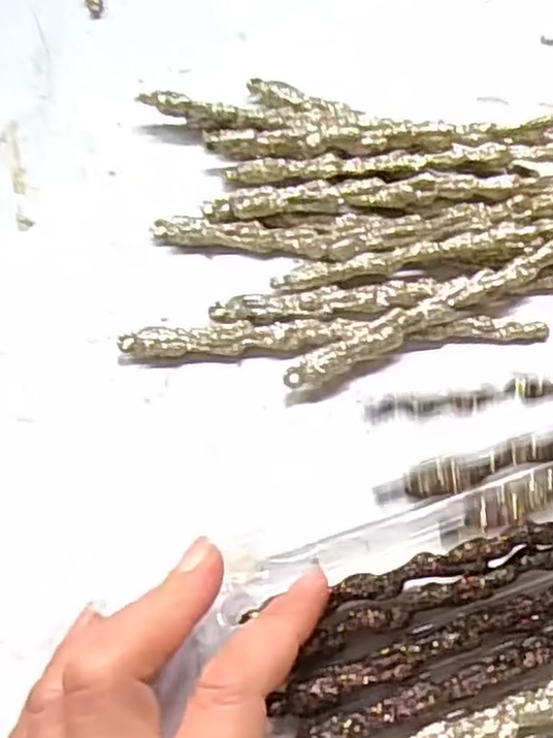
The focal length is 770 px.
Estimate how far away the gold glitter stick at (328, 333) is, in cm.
28.4
